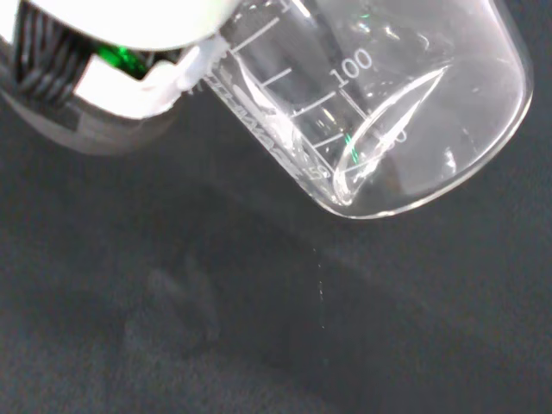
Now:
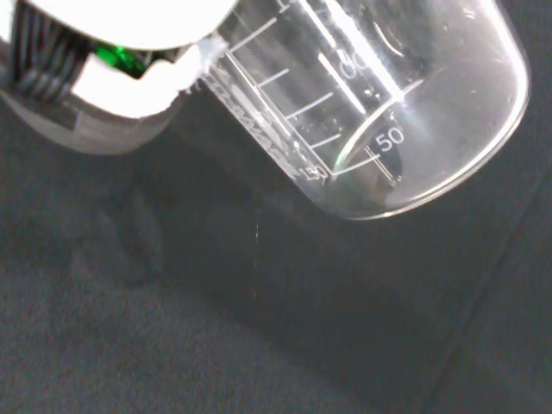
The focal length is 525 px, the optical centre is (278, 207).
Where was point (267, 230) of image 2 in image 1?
[331, 287]
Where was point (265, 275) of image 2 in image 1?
[334, 338]
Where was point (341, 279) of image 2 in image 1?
[429, 338]
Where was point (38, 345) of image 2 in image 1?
out of view
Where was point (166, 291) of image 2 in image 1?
[225, 361]
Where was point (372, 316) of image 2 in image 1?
[477, 384]
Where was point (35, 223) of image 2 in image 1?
[88, 295]
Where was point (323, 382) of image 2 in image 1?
out of view
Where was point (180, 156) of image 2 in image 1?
[228, 216]
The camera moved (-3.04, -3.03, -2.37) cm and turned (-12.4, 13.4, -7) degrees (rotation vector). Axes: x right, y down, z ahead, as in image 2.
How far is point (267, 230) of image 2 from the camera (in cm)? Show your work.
In image 1: (331, 287)
Lens distortion: small
Without the rotation = (331, 287) rotated by (12.4, -13.4, 7) degrees = (204, 171)
Parallax in x = 204 − 267 = -63 px
Pixels from centre = 204 − 278 = -74 px
Depth = (focal length × move right − pixels from centre × move ahead) / parallax = (525 × (-3.04) − (-74) × (-2.37)) / (-63) = (-1596 − 175.38) / (-63) = -1771.38 / (-63) = 28.1 cm
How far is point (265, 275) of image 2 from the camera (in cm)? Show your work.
In image 1: (334, 338)
Lens distortion: small
Without the rotation = (334, 338) rotated by (12.4, -13.4, 7) degrees = (201, 220)
Parallax in x = 201 − 265 = -64 px
Pixels from centre = 201 − 278 = -77 px
Depth = (focal length × move right − pixels from centre × move ahead) / parallax = (525 × (-3.04) − (-77) × (-2.37)) / (-64) = (-1596 − 182.49) / (-64) = -1778.49 / (-64) = 27.8 cm
